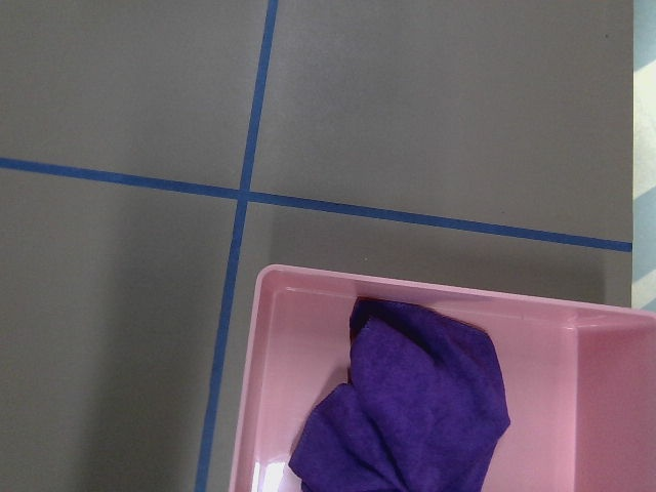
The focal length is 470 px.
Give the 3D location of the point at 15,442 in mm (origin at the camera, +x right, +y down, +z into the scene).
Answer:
(-274, 173, 412)

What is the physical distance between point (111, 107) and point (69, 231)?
12.8cm

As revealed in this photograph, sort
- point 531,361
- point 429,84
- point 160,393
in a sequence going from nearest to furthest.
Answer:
point 160,393
point 531,361
point 429,84

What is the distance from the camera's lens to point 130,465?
41.7cm

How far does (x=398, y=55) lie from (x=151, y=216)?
302 millimetres

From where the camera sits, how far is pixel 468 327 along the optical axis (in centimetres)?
45.2

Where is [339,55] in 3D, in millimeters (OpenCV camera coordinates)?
(11, -197, 495)

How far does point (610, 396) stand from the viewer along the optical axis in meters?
0.414

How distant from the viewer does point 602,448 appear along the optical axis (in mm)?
415

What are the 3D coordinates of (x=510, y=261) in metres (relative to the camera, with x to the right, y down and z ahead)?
(0.182, 0.017, 0.476)

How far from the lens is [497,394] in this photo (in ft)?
1.388

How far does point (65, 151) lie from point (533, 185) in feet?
1.534

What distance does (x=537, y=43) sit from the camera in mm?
516

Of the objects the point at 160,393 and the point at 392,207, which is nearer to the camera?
the point at 160,393

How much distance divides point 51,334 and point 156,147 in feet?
0.651

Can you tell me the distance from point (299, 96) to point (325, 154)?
0.066 meters

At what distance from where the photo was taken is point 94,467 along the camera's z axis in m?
0.414

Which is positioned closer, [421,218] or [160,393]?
[160,393]

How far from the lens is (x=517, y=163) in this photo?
1.615 ft

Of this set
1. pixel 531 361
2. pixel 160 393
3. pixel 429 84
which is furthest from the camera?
pixel 429 84

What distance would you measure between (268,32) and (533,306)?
0.373m

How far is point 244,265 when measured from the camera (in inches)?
17.85

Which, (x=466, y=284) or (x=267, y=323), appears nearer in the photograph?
(x=267, y=323)
